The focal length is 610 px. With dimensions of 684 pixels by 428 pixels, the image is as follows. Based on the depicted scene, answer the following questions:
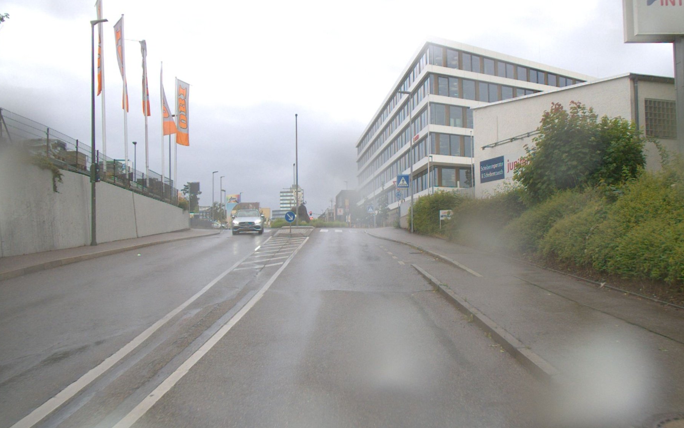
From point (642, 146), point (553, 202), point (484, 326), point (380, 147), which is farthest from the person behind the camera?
point (380, 147)

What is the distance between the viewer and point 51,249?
19.5 meters

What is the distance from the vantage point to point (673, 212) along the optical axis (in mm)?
9894

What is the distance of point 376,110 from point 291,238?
9530mm

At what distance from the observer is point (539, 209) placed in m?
17.2

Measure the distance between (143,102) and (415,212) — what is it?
1695 centimetres

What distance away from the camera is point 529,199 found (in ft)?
59.7

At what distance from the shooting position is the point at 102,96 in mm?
27984

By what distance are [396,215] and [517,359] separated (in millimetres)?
30245

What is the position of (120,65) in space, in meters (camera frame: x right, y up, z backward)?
(-11.60, 7.41, -32.38)

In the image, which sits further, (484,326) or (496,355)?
(484,326)

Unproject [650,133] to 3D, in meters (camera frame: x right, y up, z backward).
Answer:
(10.75, 2.67, -21.09)

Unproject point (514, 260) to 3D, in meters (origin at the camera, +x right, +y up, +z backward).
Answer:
(4.45, -1.13, -15.73)

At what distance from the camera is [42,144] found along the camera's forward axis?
22997 millimetres

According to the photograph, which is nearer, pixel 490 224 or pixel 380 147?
pixel 490 224

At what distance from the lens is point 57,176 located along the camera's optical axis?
20.3 m

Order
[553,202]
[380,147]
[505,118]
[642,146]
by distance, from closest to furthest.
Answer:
1. [553,202]
2. [642,146]
3. [505,118]
4. [380,147]

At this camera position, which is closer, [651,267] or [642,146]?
[651,267]

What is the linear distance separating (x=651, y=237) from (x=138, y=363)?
777 cm

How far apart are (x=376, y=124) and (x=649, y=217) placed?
26.8 metres

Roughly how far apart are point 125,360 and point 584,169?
47.5ft

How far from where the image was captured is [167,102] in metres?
40.7

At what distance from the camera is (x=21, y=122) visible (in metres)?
18.6
